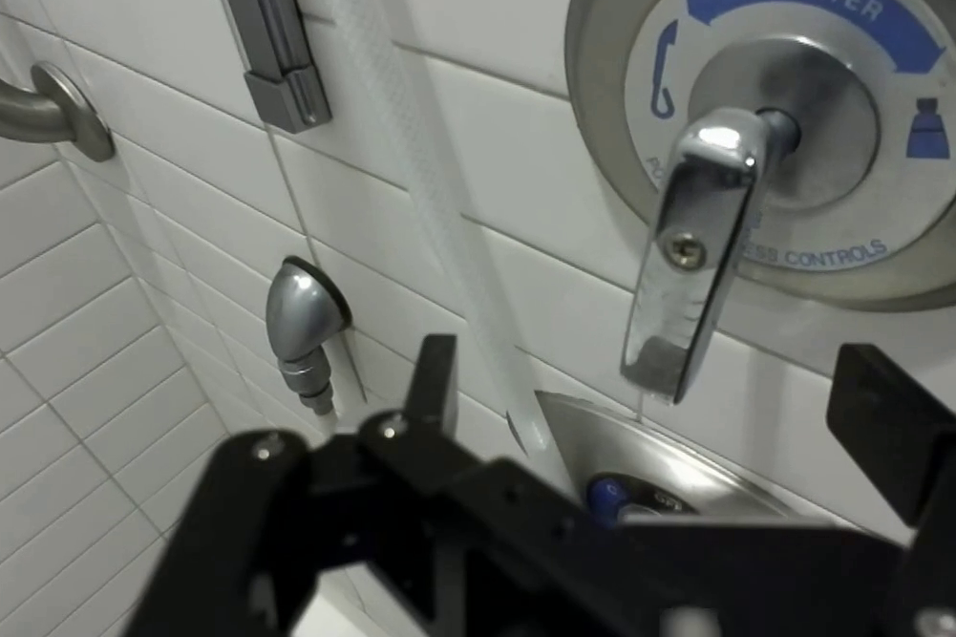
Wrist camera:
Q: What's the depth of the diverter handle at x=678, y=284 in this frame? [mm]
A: I'd estimate 156 mm.
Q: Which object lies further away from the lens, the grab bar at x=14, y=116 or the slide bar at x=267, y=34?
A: The grab bar sits farther back.
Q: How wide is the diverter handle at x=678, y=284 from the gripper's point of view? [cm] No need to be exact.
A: I'd put it at 2 cm.
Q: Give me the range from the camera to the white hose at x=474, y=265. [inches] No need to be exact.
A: About 13 in.
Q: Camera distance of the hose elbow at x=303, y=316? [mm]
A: Around 457 mm.
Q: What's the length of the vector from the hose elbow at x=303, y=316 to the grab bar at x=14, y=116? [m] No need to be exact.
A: It comes to 0.27 m.
